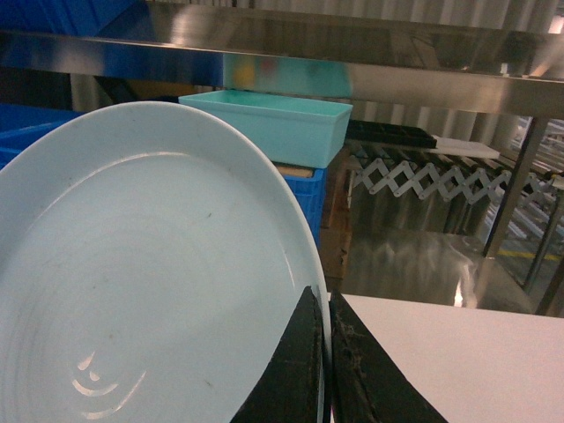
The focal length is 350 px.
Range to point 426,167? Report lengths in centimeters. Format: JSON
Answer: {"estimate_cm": 153.0}
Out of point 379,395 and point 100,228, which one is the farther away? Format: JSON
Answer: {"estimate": "point 100,228"}
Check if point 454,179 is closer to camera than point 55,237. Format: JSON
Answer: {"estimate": false}
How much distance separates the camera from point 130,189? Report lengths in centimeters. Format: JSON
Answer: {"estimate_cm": 14.3}
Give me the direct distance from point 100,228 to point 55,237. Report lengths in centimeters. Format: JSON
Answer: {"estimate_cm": 2.1}
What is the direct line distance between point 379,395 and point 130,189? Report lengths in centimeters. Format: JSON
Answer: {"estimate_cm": 12.1}
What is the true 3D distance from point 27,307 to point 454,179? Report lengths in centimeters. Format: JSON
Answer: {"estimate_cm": 169.1}
